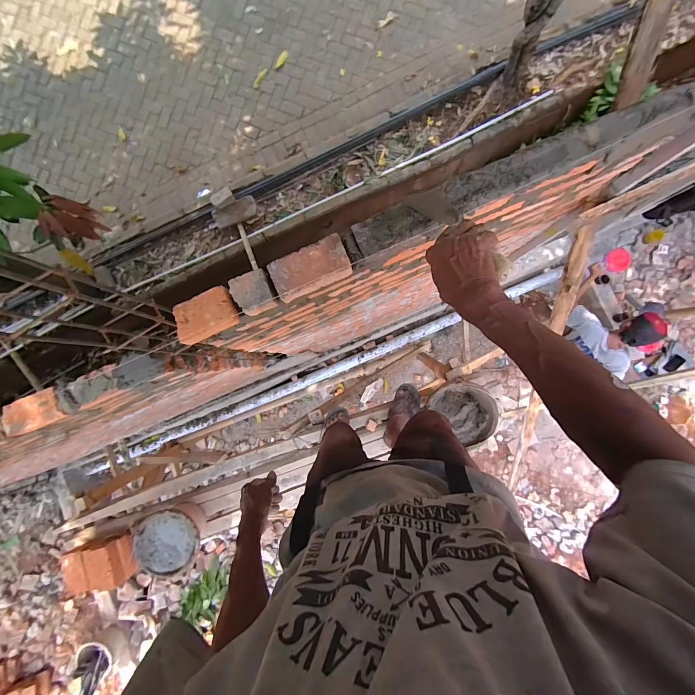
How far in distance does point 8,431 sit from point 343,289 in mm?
927

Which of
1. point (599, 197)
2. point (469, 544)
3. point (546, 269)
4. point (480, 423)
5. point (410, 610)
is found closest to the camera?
point (410, 610)

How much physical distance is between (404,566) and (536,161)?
0.701 metres

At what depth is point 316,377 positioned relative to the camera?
265.1 centimetres

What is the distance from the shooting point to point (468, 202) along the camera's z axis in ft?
2.040

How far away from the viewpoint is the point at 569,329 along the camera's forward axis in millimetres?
2117

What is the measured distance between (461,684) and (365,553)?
0.408ft

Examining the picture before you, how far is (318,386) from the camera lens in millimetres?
2133

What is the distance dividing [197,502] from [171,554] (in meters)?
0.188

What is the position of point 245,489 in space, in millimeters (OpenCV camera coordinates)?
(-200, 279, 629)

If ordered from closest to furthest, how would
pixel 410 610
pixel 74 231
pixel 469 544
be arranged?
pixel 410 610 → pixel 469 544 → pixel 74 231

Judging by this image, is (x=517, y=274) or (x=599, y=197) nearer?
(x=599, y=197)

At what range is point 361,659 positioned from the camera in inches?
7.28

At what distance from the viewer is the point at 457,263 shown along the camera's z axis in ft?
1.374

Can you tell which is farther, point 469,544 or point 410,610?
point 469,544

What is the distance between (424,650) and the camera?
0.161 metres

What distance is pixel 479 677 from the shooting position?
150 millimetres

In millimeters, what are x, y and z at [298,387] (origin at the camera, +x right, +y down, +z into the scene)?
(-402, 325, 2628)

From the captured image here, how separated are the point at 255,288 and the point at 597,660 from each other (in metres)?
0.642

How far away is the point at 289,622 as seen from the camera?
0.712ft

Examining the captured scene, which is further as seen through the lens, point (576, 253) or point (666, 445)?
point (576, 253)

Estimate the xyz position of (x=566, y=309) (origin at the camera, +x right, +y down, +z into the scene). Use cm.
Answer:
(79.3, -13.9, 116.2)

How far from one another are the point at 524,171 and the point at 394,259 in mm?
290
